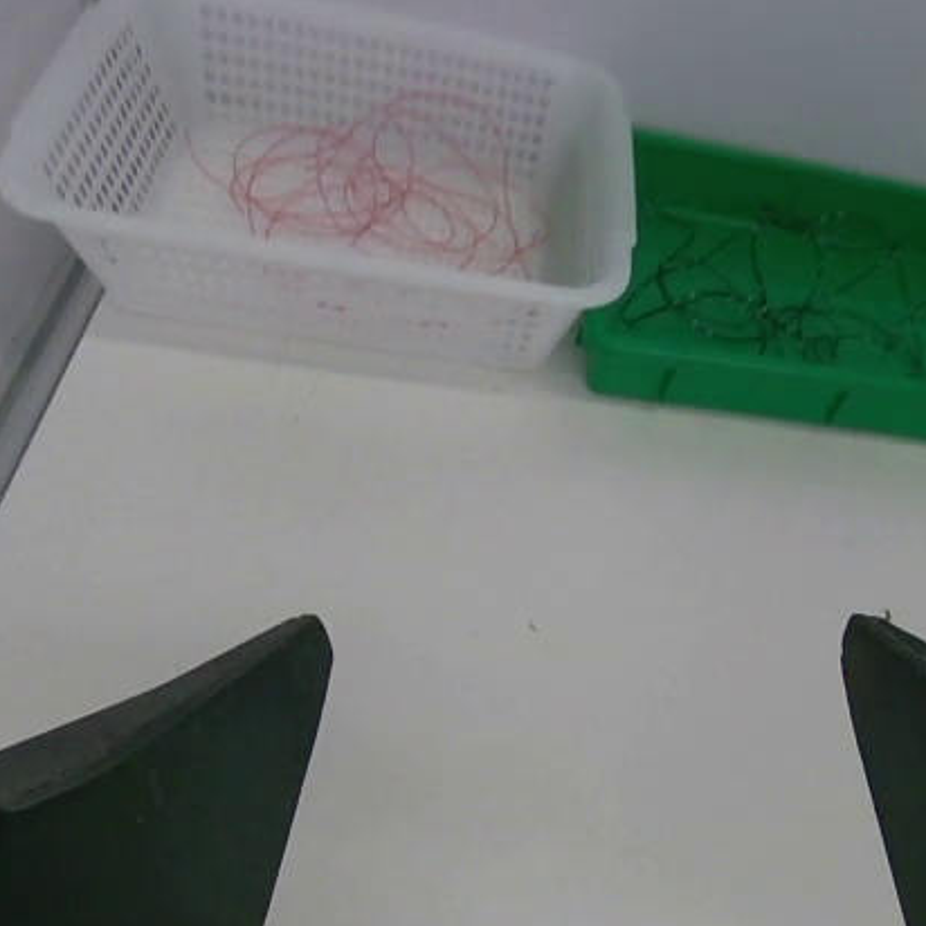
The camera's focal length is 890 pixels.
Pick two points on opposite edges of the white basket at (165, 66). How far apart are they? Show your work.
True size ≈ 35.3 cm
Edge pixels: (16, 118), (633, 230)
Size in the image = √((633 - 16)² + (230 - 118)²) = 627 px
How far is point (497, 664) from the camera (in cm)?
48.1
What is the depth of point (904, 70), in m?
0.67
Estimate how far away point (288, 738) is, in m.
0.13
